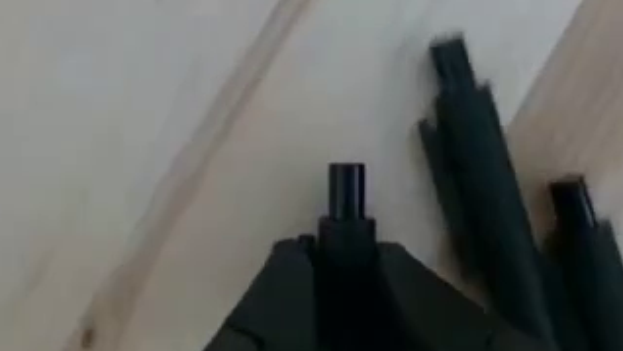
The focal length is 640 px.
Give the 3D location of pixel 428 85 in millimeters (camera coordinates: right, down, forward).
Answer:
(19, -15, 107)

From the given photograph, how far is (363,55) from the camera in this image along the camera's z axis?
0.106 metres

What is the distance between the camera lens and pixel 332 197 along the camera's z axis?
10.3cm

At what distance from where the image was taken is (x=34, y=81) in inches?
4.05

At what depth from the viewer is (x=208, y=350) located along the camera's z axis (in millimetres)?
70

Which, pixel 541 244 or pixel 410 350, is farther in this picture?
pixel 541 244

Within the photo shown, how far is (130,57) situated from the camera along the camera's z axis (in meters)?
0.104

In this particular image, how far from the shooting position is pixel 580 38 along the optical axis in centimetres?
10.8

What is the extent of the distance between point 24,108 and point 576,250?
0.093m

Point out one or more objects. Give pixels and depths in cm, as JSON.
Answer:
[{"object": "black pen", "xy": [343, 220], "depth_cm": 10.1}]

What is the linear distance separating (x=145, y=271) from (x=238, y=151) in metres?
0.025

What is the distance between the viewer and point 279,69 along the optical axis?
0.345ft

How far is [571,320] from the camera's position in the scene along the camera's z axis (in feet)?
0.343

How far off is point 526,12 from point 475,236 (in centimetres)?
3.9

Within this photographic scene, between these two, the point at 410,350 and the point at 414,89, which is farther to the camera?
the point at 414,89

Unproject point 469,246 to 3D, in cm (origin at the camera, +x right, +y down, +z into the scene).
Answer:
(2.6, 1.1, 10.5)

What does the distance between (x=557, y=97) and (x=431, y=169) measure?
0.025 m
